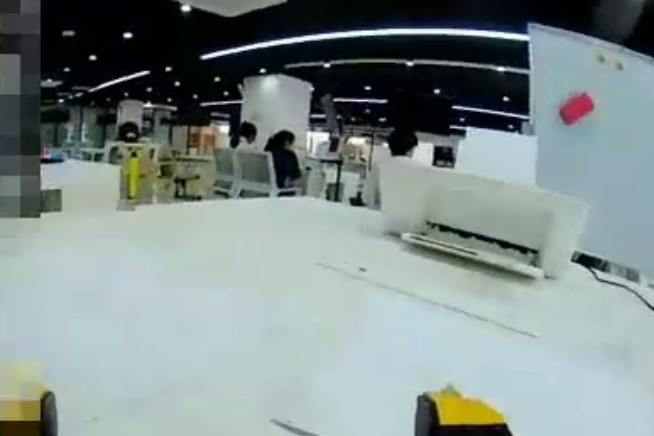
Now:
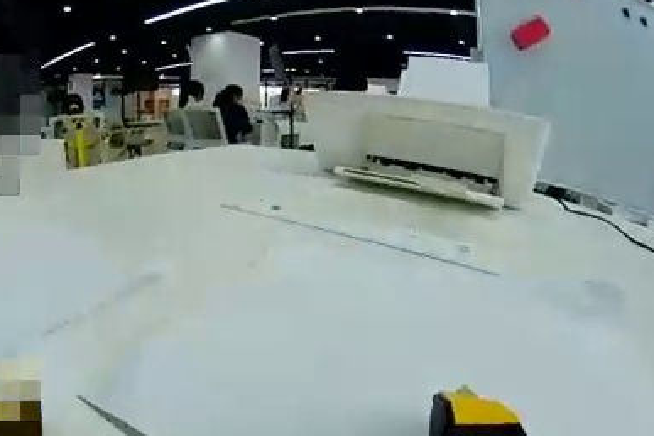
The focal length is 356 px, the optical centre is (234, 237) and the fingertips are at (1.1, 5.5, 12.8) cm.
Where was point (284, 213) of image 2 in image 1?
[349, 270]
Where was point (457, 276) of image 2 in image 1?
[499, 334]
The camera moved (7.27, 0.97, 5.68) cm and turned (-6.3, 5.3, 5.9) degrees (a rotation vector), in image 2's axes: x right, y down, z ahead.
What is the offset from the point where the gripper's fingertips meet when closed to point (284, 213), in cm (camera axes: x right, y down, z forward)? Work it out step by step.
In image 1: (349, 270)
Lens distortion: too large to triangulate
Estimated depth ≈ 36.6 cm
Right of the camera = (x − centre x) × depth / focal length = (284 − 234) × 36.6 / 356 = 5.1 cm
Down from the camera = (y − centre y) × depth / focal length = (213 − 237) × 36.6 / 356 = -2.5 cm
From the fingertips = (right, down, depth) − fingertips = (5.1, -2.5, 36.6) − (1.1, 5.5, 12.8) = (4.0, -8.0, 23.8) cm
Between the fingers? no
